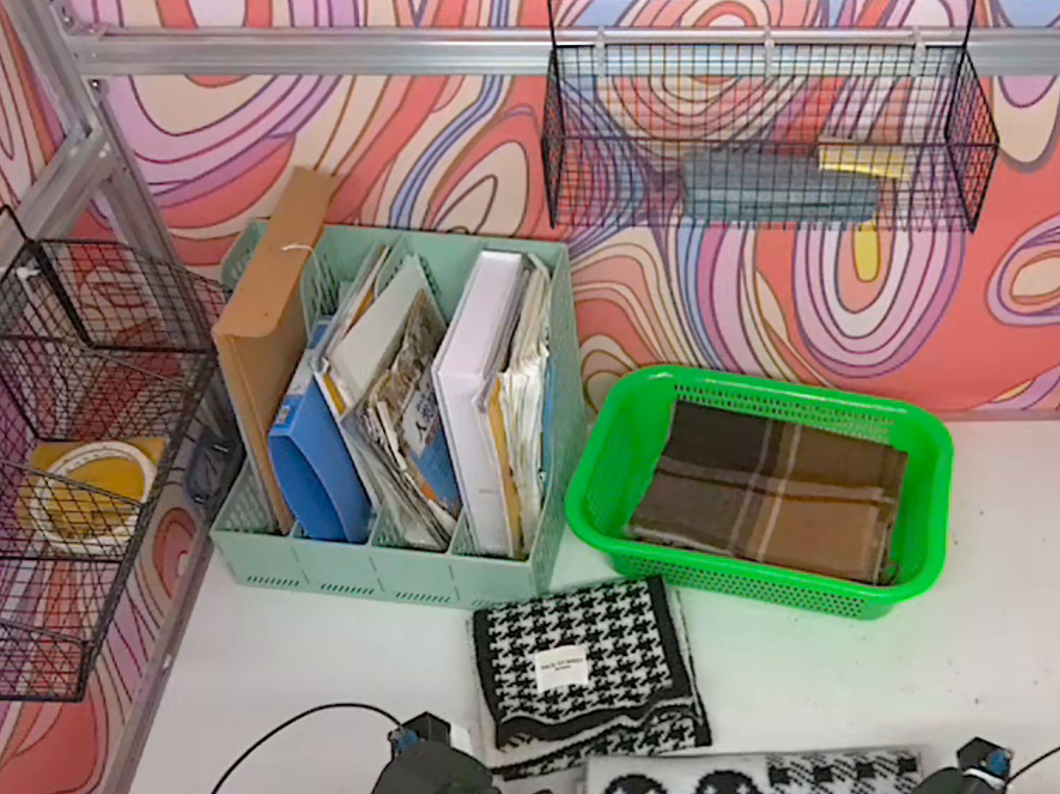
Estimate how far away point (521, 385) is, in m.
0.904
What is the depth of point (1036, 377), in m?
1.233
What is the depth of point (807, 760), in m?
0.910
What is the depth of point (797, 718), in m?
0.977
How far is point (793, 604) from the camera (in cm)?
103.4
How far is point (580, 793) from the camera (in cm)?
88.8
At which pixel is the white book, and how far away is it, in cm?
(493, 361), 90.6 cm
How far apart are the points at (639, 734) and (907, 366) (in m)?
0.558
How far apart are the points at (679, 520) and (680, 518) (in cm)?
0.3
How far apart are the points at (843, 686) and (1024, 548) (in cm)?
26.9
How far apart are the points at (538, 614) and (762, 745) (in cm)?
24.6
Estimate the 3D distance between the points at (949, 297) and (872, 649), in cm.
40.8
